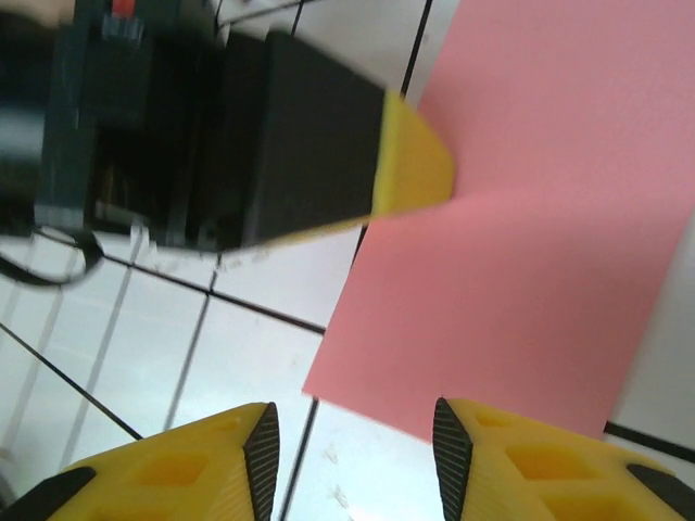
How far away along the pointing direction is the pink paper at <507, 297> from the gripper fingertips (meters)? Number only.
0.073
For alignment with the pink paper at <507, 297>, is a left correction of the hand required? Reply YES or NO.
NO
